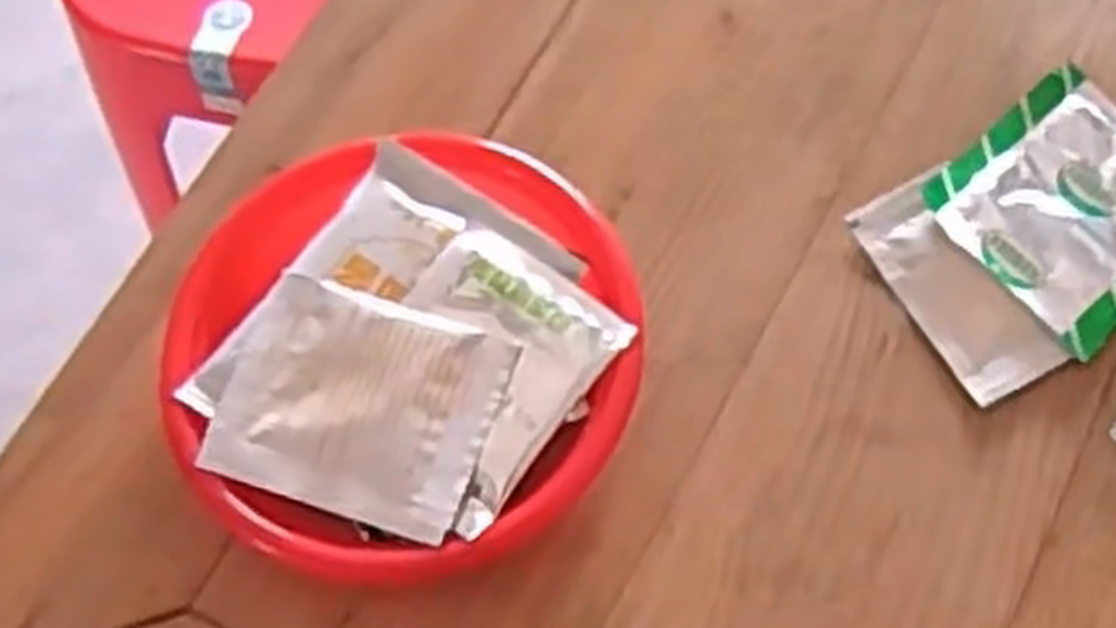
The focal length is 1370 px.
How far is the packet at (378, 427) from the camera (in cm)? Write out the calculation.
Opposite edges: (235, 364), (481, 450)
True span ≈ 7.7 cm
Apparent span = √((481 − 235)² + (450 − 364)²) = 261 px
Depth = focal length × true span / apparent span = 1370 × 7.7 / 261 = 40.4 cm
